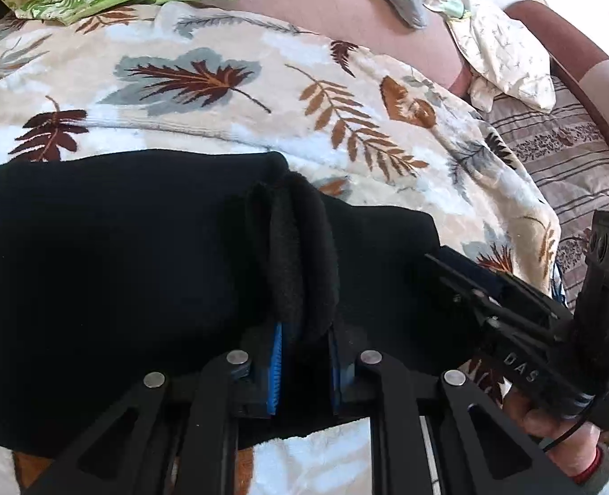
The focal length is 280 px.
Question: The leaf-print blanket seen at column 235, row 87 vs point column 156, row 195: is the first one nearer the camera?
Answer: No.

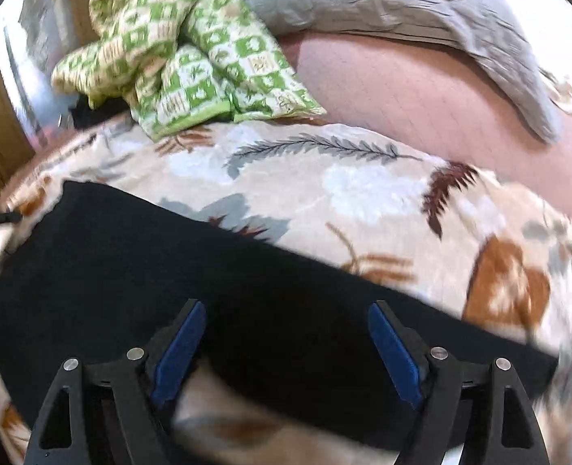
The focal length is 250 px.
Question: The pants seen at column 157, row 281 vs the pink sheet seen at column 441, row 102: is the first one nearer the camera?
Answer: Yes.

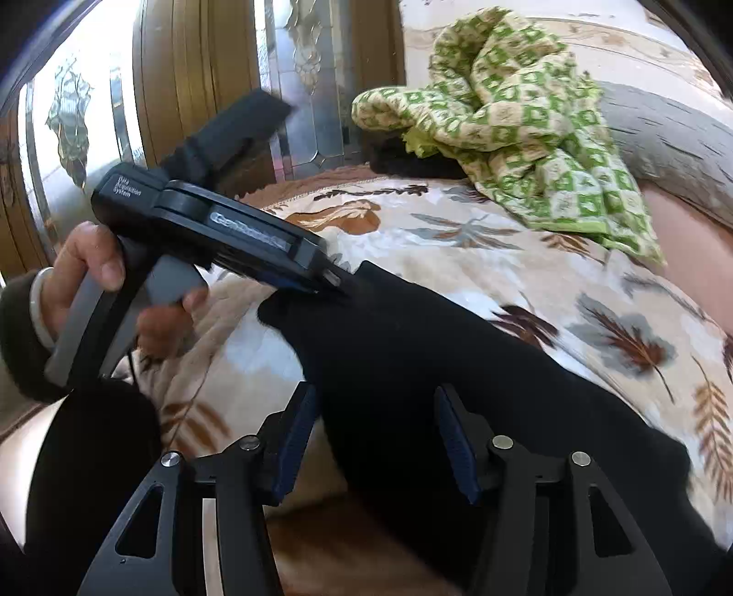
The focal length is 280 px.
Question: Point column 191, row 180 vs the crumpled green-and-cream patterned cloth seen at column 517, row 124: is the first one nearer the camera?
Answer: Yes.

